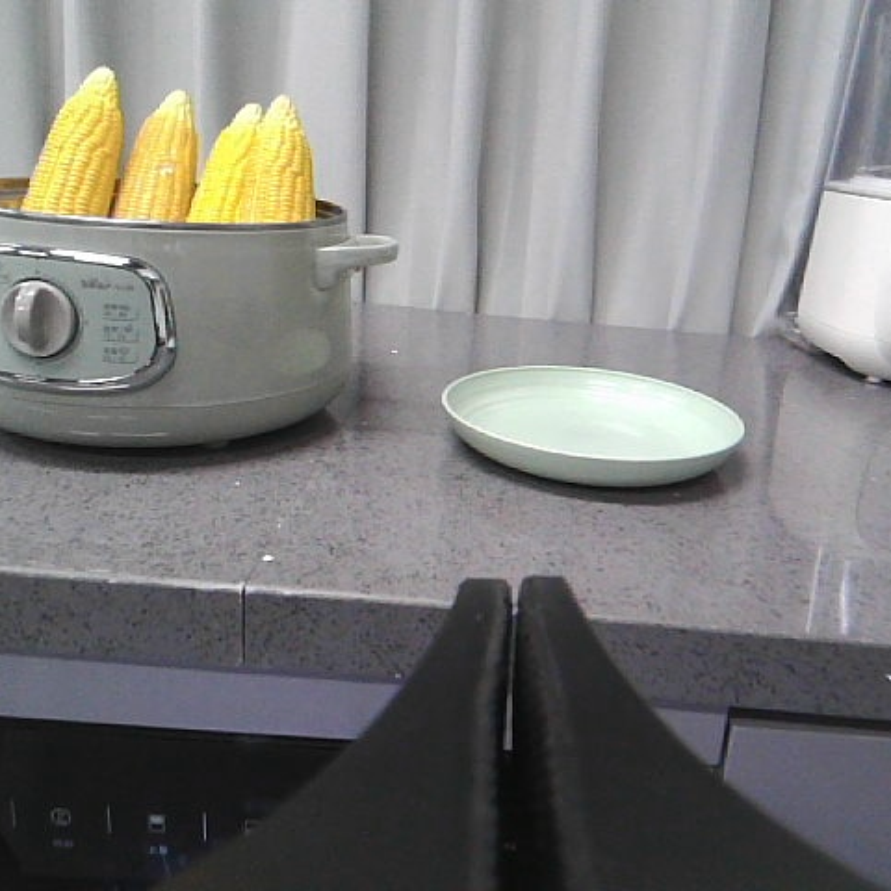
Is the pot found on the right side of the jaws from the camera's view?
No.
At what distance from the camera does the pot appear?
47.6 centimeters.
